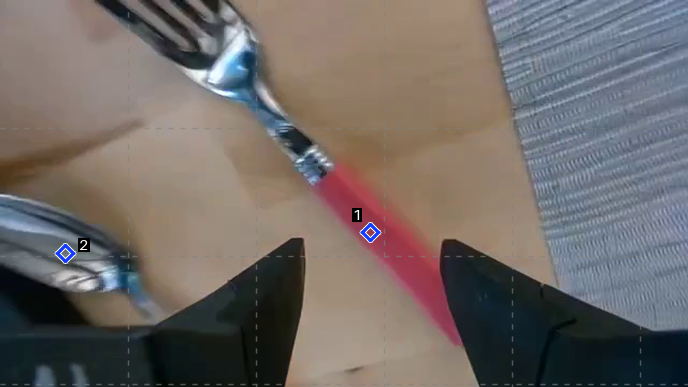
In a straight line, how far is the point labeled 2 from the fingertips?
roughly 144 mm
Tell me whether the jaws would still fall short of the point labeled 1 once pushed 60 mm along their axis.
no
